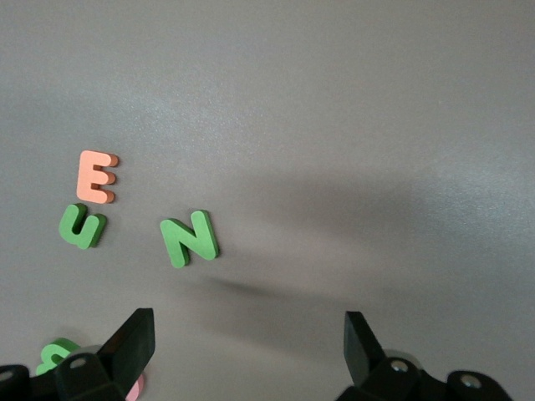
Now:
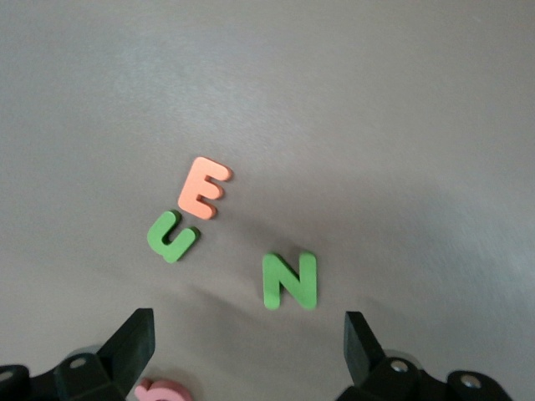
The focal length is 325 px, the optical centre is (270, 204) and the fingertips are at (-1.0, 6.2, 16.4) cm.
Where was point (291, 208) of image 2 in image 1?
[176, 177]
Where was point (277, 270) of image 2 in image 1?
[174, 232]
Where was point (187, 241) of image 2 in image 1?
[93, 226]
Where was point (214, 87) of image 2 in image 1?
[83, 88]
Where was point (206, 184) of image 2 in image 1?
[95, 172]
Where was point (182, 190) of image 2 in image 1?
[77, 183]
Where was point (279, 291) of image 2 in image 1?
[182, 250]
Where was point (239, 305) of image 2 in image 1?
[154, 272]
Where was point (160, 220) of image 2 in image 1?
[67, 214]
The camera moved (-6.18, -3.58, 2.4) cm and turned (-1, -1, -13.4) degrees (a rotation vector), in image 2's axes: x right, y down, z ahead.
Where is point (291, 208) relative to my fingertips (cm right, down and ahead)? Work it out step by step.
In image 1: (176, 177)
Lens distortion: small
With the camera's turn undone = (176, 177) rotated by (1, 1, 13.4) degrees = (191, 151)
Disparity in x = 191 - 291 = -100 px
Pixels from centre = 191 - 270 = -79 px
Depth = (focal length * move right - pixels from centre * move ahead) / disparity = (325 * (-6.18) - (-79) * 2.4) / (-100) = (-2008.5 - (-189.6)) / (-100) = -1818.9 / (-100) = 18.2 cm
Right of the camera = (x - centre x) * depth / focal length = (291 - 270) * 18.2 / 325 = 1.2 cm
Down from the camera = (y - centre y) * depth / focal length = (208 - 204) * 18.2 / 325 = 0.2 cm
From the fingertips = (right, down, depth) - fingertips = (1.2, 0.2, 18.2) - (-1.0, 6.2, 16.4) = (2.2, -6.0, 1.8) cm
Is that point where the fingertips would close? no
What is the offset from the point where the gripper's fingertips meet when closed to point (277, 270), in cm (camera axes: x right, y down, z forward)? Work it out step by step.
In image 1: (174, 232)
Lens distortion: small
With the camera's turn undone = (174, 232) rotated by (1, 1, 13.4) degrees = (177, 204)
Disparity in x = 177 - 277 = -100 px
Pixels from centre = 177 - 270 = -93 px
Depth = (focal length * move right - pixels from centre * move ahead) / disparity = (325 * (-6.18) - (-93) * 2.4) / (-100) = (-2008.5 - (-223.2)) / (-100) = -1785.3 / (-100) = 17.9 cm
Right of the camera = (x - centre x) * depth / focal length = (277 - 270) * 17.9 / 325 = 0.4 cm
Down from the camera = (y - centre y) * depth / focal length = (270 - 204) * 17.9 / 325 = 3.6 cm
From the fingertips = (right, down, depth) - fingertips = (0.4, 3.6, 17.9) - (-1.0, 6.2, 16.4) = (1.4, -2.6, 1.5) cm
Is that point where the fingertips would close? no
